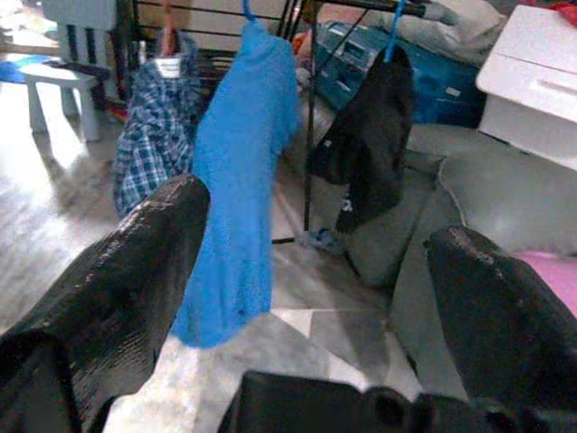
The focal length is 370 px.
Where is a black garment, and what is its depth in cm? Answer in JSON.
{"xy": [370, 145], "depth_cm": 62.0}
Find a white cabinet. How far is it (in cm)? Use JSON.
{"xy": [532, 73], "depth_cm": 80.3}
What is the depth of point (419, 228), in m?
0.892
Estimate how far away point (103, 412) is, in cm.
6.6
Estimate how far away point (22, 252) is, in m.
1.094
